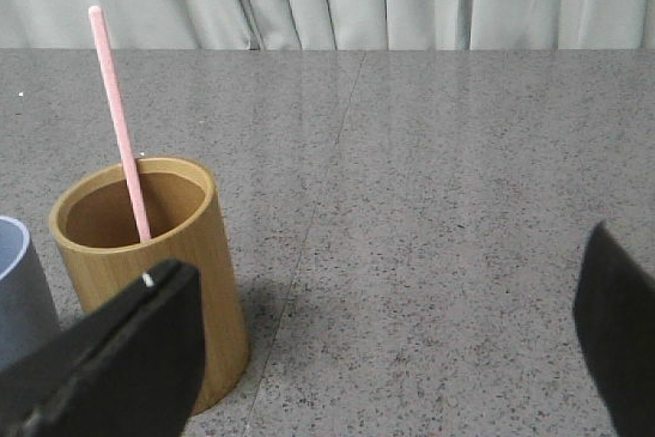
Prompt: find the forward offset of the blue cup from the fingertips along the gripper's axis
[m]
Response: approx. 0.167 metres

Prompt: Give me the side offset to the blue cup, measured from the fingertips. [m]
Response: 0.192 metres to the left

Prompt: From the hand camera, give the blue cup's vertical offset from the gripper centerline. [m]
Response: 0.128 metres down

